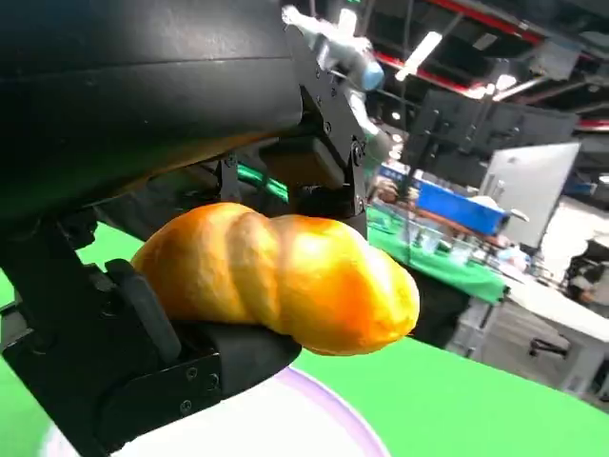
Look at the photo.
what is distance between the surface at (x=324, y=314) and the bread at (x=285, y=281)
Use meters.
Answer:
about 0.015m
What's the z-distance of the surface at (x=366, y=53) from the camera? Use meters.
Answer:
about 1.750m
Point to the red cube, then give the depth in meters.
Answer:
No red cube in view, so I can't say.
